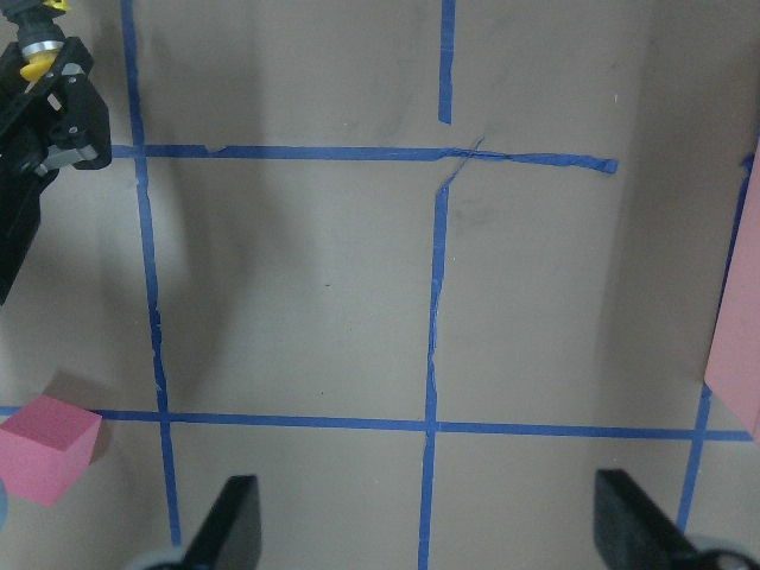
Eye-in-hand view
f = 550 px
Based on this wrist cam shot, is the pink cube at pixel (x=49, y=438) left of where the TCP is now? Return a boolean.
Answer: true
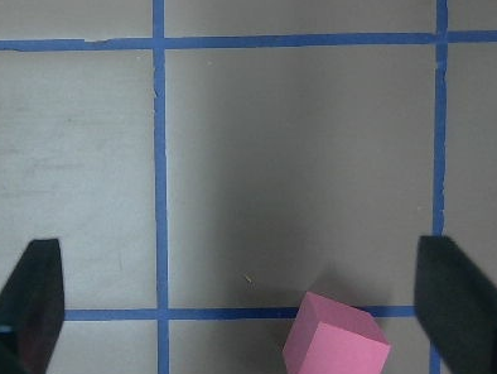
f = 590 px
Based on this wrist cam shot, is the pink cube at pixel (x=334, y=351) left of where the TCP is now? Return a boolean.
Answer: false
